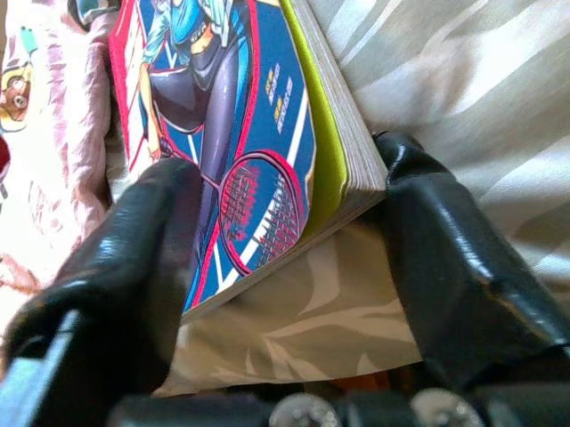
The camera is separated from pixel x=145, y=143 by 20 centimeters.
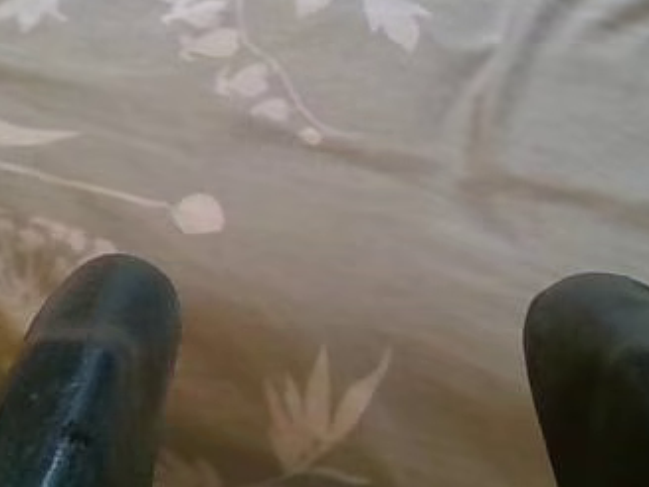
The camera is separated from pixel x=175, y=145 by 35 centimeters.
